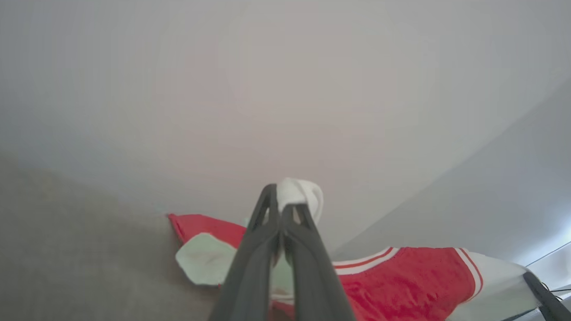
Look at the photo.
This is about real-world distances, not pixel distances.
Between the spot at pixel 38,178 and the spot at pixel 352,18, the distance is 40.3 centimeters.
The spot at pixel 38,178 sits 23.1 centimeters from the camera.
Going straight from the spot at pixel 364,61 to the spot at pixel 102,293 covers 41.1 centimeters.
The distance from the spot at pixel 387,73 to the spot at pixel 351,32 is 9.5 centimeters.
